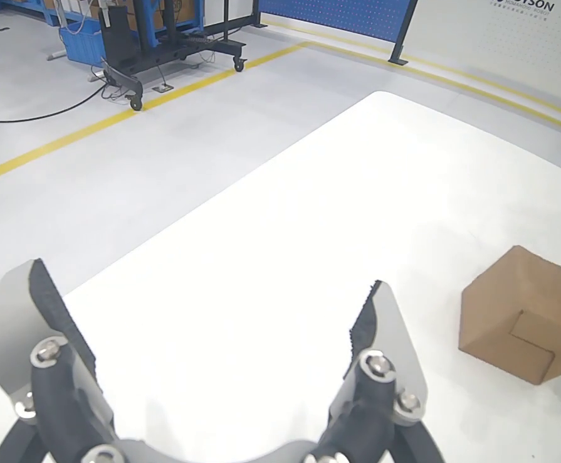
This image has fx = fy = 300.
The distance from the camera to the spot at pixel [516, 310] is 10.4 inches.
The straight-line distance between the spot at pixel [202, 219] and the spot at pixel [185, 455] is 10.1 inches.
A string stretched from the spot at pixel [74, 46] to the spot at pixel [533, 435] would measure 127.0 inches.
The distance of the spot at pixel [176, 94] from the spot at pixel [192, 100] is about 5.8 inches.
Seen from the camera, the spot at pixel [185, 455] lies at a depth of 7.5 inches.
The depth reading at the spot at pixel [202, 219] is 14.6 inches.
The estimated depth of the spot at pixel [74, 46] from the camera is 89.5 inches.
